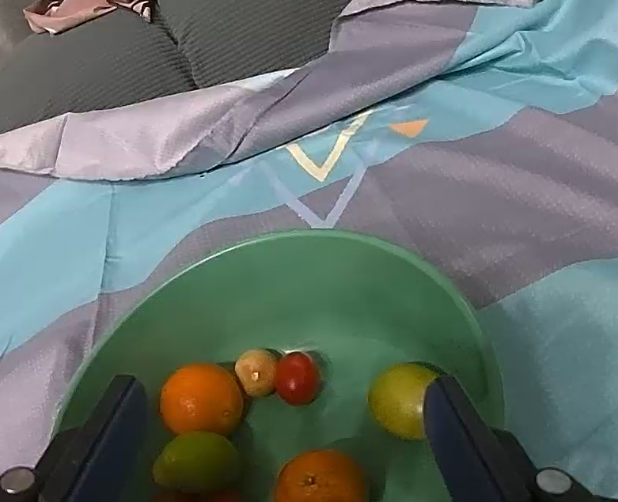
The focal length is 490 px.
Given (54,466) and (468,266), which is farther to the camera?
(468,266)

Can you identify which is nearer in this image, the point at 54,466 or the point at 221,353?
the point at 54,466

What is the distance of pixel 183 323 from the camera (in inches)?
10.29

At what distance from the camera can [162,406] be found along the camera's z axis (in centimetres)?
24.0

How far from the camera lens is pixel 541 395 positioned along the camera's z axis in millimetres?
218

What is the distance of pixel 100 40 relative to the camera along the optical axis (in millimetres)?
524

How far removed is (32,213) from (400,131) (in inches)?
17.72

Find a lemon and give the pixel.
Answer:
(400, 399)

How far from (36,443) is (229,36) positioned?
1.533 ft

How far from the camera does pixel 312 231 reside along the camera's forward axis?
0.780 feet

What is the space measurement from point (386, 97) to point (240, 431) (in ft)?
1.07

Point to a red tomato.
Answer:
[297, 377]

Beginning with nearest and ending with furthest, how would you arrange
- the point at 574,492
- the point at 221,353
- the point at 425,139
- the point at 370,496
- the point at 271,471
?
1. the point at 574,492
2. the point at 370,496
3. the point at 271,471
4. the point at 221,353
5. the point at 425,139

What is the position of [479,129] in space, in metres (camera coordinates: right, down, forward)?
(0.140, -0.100, 0.375)

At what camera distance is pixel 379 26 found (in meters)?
0.46

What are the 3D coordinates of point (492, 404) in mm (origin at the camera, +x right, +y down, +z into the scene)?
(61, 50, 146)

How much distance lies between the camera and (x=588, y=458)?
0.610 feet

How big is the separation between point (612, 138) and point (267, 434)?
326 mm

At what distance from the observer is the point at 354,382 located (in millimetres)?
254
